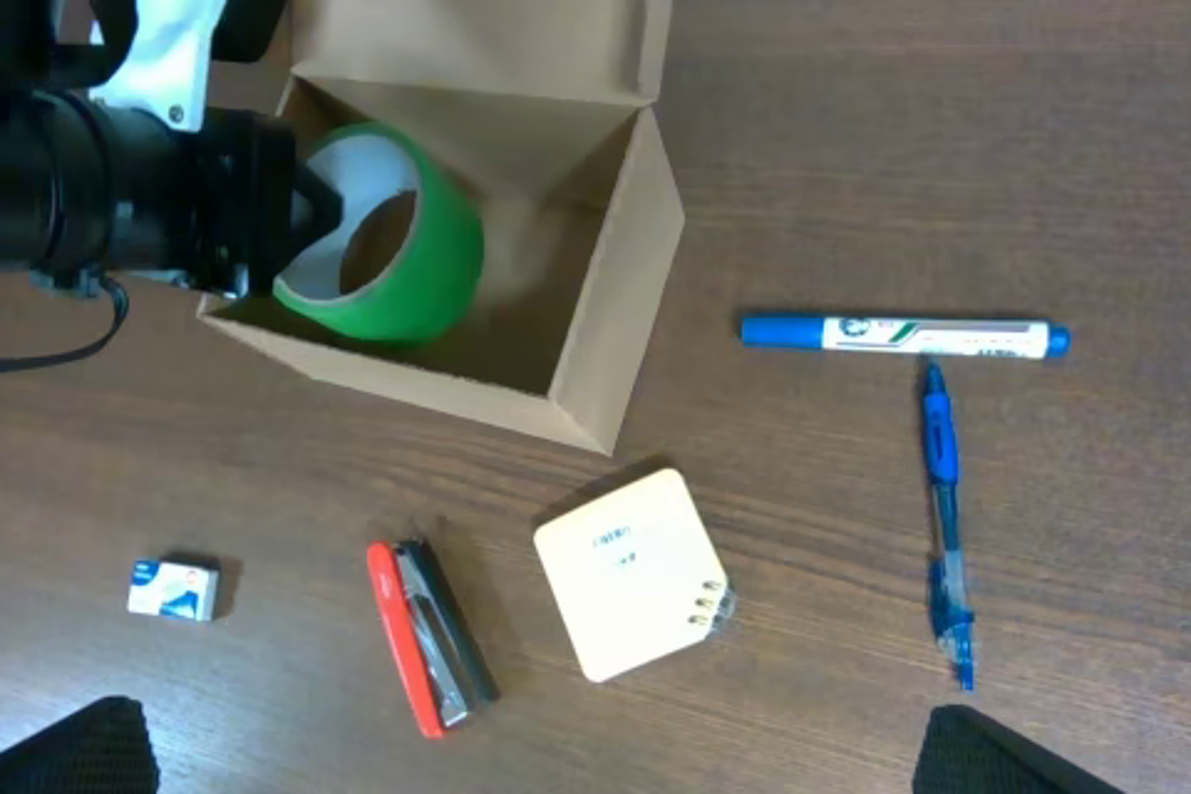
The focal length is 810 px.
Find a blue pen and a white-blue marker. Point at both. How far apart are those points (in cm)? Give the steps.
Blue pen: at (951, 606), depth ≈ 34.2 cm
White-blue marker: at (1028, 338), depth ≈ 34.8 cm
Difference in the image plane ≈ 12.1 cm
Depth difference = 34.8 - 34.2 = 0.6 cm
Straight-line distance = sqrt(difference in the image plane^2 + depth difference^2) = sqrt(12.1^2 + 0.6^2) = 12.1 cm
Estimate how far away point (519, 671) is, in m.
0.405
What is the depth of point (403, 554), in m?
0.420
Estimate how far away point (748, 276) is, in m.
0.410
